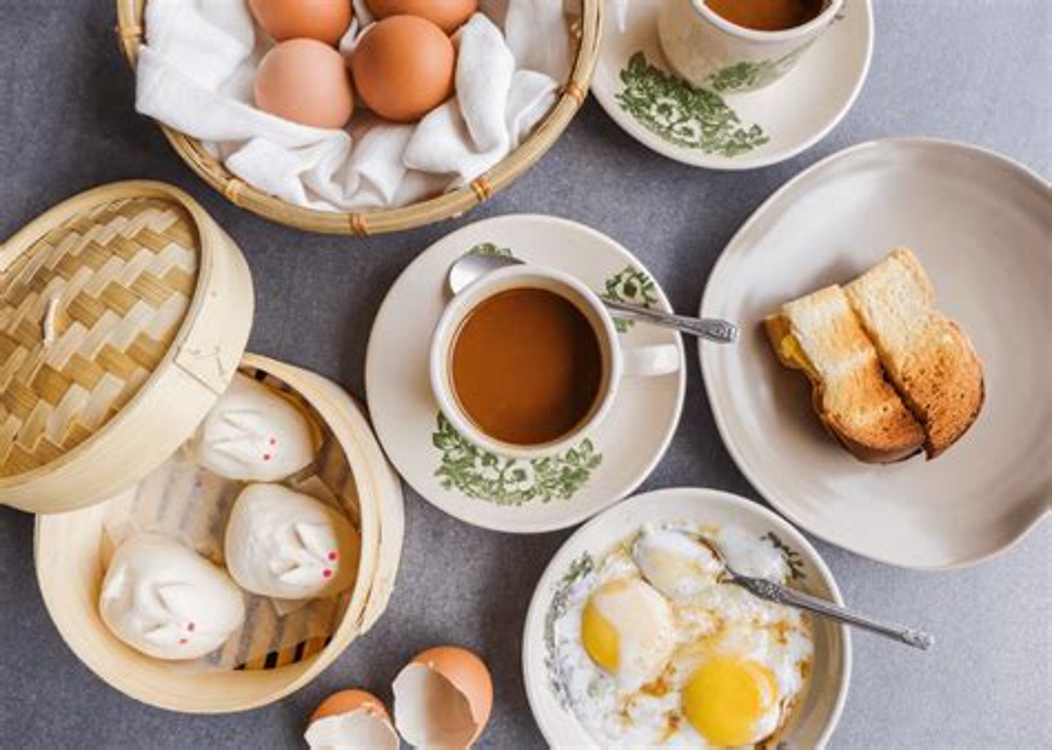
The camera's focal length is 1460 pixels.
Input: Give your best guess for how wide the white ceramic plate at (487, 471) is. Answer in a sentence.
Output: The width across the white ceramic plate at (487, 471) works out to 14.8 centimeters.
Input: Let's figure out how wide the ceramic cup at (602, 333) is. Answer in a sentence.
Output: The width across the ceramic cup at (602, 333) works out to 8.1 centimeters.
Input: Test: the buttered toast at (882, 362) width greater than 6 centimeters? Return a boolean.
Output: True
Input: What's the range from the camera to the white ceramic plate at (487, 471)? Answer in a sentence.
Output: As far as I can tell, the white ceramic plate at (487, 471) is 68.2 centimeters from the camera.
